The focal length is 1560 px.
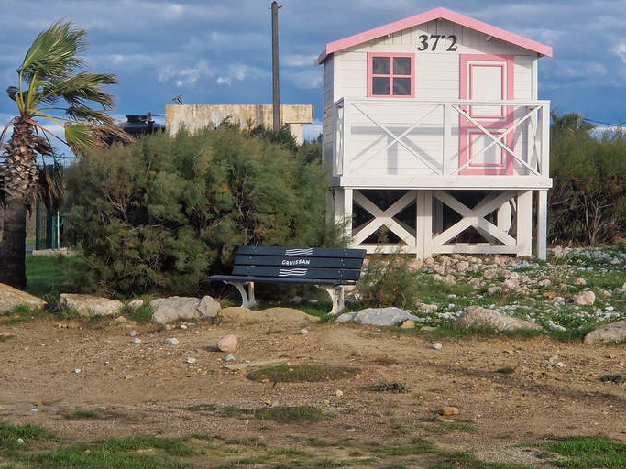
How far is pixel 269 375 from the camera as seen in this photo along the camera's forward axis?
13.6 metres

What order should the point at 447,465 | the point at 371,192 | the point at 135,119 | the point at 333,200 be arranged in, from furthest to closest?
the point at 135,119 → the point at 371,192 → the point at 333,200 → the point at 447,465

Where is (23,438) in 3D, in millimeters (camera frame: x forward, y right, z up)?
(9552, -1769, -1246)

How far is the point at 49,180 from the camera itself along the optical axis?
24.2 metres

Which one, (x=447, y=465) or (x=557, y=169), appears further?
(x=557, y=169)

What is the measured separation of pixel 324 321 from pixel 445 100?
38.3 ft

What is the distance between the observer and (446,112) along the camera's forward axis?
29.3 m

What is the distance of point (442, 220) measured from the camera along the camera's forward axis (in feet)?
119

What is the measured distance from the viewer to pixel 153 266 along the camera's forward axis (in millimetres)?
20782

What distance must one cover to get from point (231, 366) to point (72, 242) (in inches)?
293

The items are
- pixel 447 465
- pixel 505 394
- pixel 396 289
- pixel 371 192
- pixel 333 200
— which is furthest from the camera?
pixel 371 192

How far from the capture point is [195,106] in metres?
50.0

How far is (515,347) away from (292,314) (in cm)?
384

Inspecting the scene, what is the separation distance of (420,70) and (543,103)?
3061mm

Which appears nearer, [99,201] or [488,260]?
[99,201]

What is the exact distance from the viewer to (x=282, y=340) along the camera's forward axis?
16.5m

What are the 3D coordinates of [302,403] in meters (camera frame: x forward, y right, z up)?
(11.80, -0.08, -1.28)

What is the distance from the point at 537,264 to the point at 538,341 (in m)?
12.5

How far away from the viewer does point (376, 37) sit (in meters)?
30.8

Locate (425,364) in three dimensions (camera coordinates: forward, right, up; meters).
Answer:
(14.43, 1.04, -1.20)

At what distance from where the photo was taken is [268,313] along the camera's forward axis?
1890 centimetres

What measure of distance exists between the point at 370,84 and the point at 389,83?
1.35 ft

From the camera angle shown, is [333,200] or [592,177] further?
[592,177]
